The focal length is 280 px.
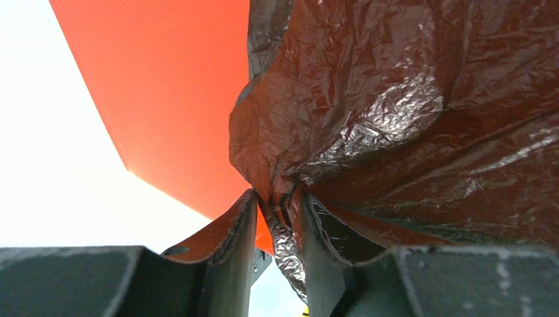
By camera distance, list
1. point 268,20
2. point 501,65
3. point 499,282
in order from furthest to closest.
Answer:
1. point 268,20
2. point 501,65
3. point 499,282

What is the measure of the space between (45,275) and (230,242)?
0.05 metres

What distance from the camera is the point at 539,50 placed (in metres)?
0.09

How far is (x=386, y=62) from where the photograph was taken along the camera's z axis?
103mm

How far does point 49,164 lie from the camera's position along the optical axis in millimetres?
223

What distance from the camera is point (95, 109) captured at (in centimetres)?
24.4

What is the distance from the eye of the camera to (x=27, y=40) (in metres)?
0.19

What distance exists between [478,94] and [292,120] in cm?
7.1

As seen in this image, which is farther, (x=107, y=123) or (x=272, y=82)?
(x=107, y=123)

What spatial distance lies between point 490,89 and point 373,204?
0.208 feet

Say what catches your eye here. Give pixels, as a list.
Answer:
- film (395, 100)
- orange wall (171, 92)

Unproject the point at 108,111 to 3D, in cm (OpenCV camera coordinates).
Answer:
(-14.7, -4.0, 23.9)

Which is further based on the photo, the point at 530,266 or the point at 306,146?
the point at 306,146

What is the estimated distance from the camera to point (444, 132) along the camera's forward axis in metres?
0.11

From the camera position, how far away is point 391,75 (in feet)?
0.34

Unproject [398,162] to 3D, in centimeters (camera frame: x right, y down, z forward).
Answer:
(5.0, 0.1, 12.1)

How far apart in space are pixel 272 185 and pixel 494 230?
93 millimetres

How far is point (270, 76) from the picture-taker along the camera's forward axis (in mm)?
124
